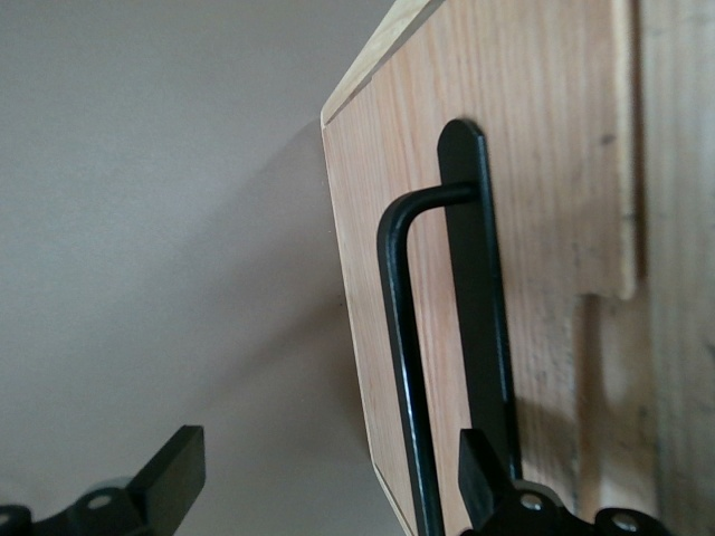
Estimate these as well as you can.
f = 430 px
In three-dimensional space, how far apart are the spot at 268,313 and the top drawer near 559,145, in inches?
about 11.7 inches
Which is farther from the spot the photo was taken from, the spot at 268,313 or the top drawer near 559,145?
the spot at 268,313
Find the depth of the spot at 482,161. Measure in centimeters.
about 14.2 centimeters
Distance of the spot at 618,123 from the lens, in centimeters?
about 9.5 centimeters
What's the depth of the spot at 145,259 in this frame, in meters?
about 0.341 meters
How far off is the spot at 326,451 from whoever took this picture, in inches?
about 15.7 inches
